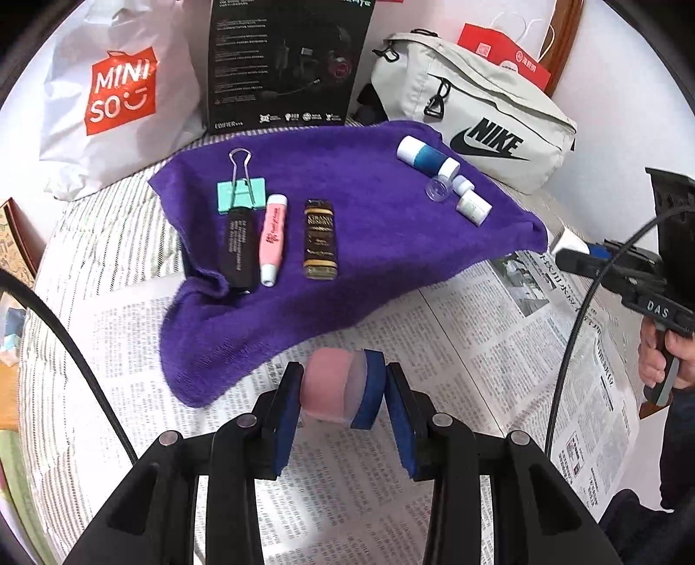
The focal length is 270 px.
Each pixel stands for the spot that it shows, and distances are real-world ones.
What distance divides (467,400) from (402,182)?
0.233m

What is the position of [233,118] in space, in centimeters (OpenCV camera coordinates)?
(-15.2, -25.2, 28.0)

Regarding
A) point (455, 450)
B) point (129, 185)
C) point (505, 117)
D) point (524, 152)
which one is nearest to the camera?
point (455, 450)

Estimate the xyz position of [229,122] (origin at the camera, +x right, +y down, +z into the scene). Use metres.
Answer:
(-0.158, -0.248, 0.283)

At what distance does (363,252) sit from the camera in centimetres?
20.1

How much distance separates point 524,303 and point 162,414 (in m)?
0.303

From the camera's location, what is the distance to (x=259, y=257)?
0.567ft

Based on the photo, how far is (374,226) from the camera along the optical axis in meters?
0.220

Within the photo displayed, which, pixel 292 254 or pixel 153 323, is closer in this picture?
pixel 153 323

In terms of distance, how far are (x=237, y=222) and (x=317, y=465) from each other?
171 millimetres

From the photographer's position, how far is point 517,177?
1.138 feet

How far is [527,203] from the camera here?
0.353 meters

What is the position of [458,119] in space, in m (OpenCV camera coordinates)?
(0.165, -0.263, 0.293)

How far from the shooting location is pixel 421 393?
0.308 feet

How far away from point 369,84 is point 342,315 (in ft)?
1.493

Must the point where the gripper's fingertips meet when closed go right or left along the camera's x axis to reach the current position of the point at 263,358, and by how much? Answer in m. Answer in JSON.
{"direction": "left", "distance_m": 0.046}

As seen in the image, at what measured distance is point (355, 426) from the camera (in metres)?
0.107

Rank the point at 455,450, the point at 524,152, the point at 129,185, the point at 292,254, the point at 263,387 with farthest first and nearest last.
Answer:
the point at 524,152, the point at 129,185, the point at 292,254, the point at 263,387, the point at 455,450

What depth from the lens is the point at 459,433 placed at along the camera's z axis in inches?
2.71

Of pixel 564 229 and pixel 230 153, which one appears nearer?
pixel 564 229

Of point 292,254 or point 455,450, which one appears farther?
point 292,254

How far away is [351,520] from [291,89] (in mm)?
446

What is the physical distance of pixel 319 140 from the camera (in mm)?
260

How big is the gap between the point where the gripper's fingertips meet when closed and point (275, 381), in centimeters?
4.3

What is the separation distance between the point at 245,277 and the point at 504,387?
19.7cm

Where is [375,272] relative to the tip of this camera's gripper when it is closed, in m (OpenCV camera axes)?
(0.019, -0.051, 0.021)

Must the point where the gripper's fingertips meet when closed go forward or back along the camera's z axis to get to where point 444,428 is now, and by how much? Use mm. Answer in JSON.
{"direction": "back", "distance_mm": 59}
